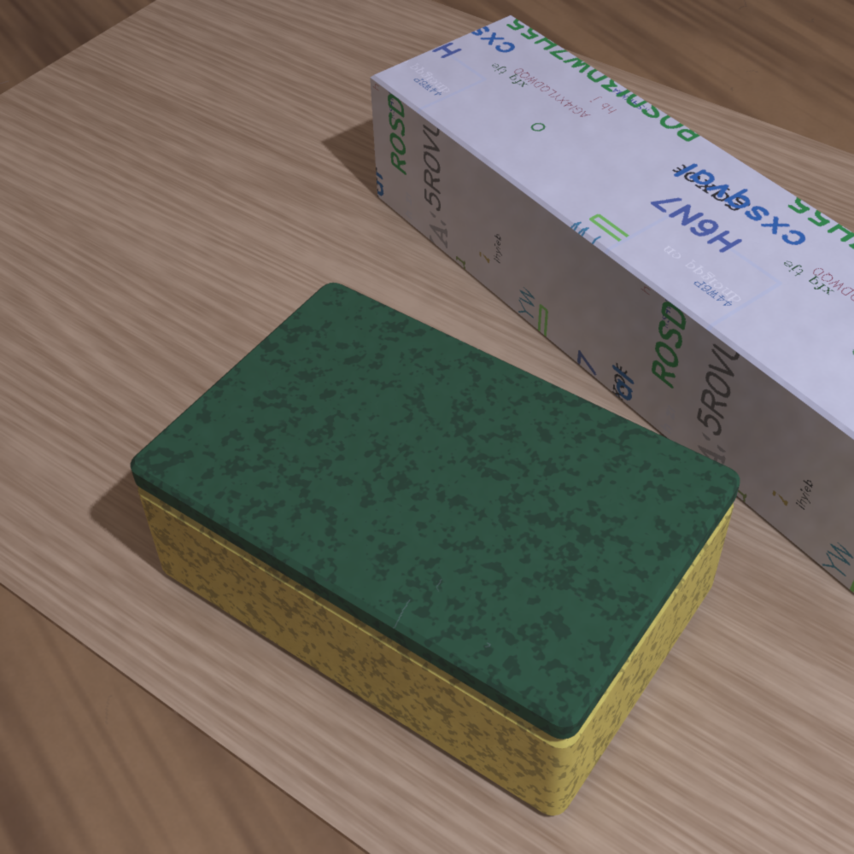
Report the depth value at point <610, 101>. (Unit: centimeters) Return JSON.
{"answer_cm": 29.2}
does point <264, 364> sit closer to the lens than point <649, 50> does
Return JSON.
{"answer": true}
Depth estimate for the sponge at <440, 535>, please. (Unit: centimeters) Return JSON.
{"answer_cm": 21.2}
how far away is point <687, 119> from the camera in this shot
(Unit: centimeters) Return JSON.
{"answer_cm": 35.1}
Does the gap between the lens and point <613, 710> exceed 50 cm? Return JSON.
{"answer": false}
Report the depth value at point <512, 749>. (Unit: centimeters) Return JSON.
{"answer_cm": 20.4}
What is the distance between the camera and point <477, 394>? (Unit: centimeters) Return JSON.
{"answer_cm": 23.4}
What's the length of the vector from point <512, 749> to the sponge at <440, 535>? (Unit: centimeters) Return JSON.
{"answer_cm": 3.8}
